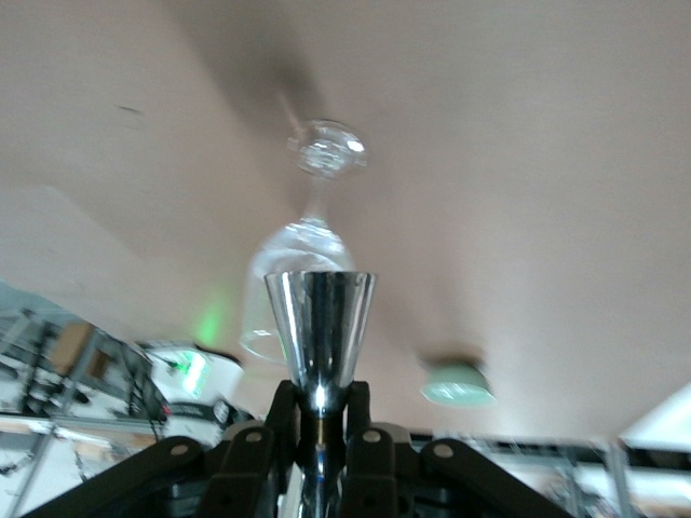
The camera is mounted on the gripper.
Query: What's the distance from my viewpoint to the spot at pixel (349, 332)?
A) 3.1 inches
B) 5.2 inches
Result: B
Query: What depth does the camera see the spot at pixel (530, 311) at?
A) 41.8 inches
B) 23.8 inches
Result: B
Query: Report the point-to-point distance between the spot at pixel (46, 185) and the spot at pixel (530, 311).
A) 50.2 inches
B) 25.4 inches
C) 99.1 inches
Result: B
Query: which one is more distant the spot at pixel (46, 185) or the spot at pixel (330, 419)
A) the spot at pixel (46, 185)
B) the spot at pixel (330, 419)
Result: A
